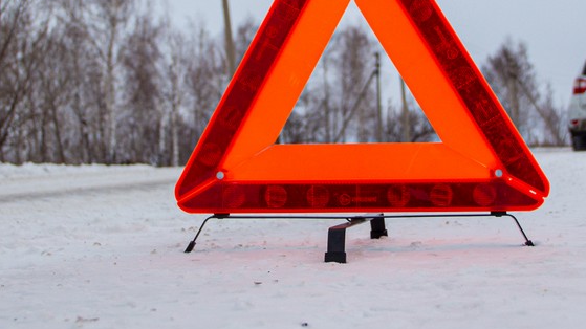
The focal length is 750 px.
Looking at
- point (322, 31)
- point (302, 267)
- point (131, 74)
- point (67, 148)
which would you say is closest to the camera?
point (302, 267)

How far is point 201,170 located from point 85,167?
17304mm

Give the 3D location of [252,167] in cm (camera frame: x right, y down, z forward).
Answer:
(-22, 1, 410)

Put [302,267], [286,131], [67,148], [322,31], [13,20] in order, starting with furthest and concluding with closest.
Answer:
[67,148], [286,131], [13,20], [322,31], [302,267]

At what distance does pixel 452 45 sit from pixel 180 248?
1.95 metres

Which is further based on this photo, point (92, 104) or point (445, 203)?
point (92, 104)

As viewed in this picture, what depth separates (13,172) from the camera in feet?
56.0

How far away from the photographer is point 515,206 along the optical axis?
3791mm

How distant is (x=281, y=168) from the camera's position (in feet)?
13.4

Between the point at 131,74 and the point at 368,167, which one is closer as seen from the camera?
the point at 368,167

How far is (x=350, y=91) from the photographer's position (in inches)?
1881

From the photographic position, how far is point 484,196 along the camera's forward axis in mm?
3806

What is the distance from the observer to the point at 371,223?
4.64m

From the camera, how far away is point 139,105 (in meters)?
42.1

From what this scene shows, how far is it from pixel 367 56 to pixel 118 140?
1711cm

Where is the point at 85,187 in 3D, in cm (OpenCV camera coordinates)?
(-328, 35, 1220)

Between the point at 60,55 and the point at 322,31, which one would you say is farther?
the point at 60,55

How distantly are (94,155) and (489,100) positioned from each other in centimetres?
4204

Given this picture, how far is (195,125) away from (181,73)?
5.58m

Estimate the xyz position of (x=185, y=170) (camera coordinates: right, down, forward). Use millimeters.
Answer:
(-589, 29, 4184)

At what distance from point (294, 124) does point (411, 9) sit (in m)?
30.9

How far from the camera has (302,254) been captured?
404 cm

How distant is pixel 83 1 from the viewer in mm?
37329
